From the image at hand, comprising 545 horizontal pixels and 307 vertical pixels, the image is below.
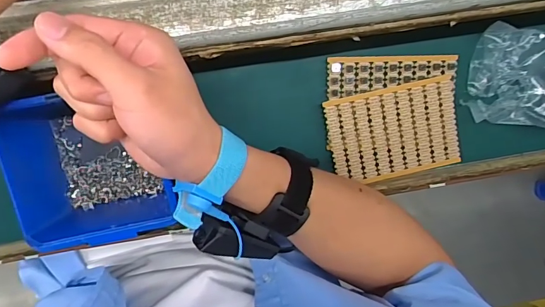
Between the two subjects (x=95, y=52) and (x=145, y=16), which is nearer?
(x=95, y=52)

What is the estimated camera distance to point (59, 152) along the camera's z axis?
370mm

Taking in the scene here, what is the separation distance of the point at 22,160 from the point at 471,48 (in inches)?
16.47

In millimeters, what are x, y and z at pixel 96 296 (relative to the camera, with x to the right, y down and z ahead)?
(-121, 98, 281)

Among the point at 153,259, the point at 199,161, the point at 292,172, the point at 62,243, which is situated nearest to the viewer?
the point at 199,161

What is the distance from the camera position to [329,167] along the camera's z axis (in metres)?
0.393

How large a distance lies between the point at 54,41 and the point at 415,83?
0.994 feet

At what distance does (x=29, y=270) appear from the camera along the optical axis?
0.463 m

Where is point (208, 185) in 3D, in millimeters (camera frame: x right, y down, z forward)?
(-42, 21, 266)

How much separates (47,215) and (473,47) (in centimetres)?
42.1

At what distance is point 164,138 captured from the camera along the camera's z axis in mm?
234

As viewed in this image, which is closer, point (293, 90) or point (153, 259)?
point (293, 90)

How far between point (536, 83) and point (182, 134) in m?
0.344

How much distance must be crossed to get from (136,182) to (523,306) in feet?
4.536

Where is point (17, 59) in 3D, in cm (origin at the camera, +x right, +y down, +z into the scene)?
(-13.6, -5.0, 21.6)

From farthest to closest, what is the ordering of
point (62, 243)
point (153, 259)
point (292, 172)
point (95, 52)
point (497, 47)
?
point (153, 259), point (497, 47), point (62, 243), point (292, 172), point (95, 52)

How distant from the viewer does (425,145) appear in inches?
15.59

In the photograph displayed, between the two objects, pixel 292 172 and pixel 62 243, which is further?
pixel 62 243

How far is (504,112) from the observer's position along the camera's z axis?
393 millimetres

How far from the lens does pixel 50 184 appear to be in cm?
36.6

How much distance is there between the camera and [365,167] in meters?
0.396

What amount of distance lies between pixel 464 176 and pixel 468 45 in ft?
0.418

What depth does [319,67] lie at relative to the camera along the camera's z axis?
1.240 feet
